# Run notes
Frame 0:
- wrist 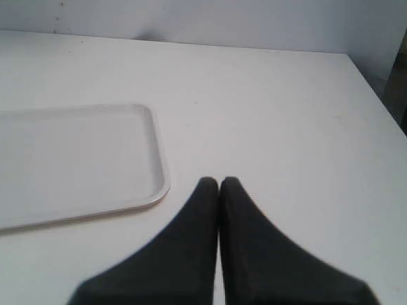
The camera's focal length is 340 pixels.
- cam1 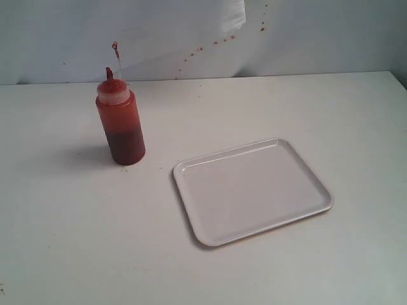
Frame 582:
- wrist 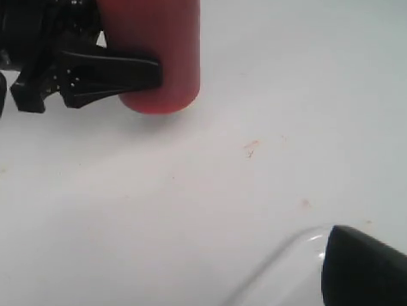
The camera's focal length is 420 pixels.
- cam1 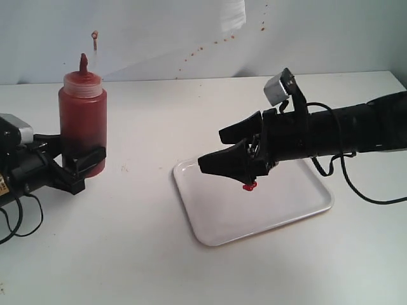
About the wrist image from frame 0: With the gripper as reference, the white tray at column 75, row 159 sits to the left.
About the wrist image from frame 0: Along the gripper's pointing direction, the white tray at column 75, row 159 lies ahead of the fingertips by 10 inches.
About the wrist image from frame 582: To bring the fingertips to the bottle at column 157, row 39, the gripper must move 0 inches right, 2 inches up and 8 inches forward.
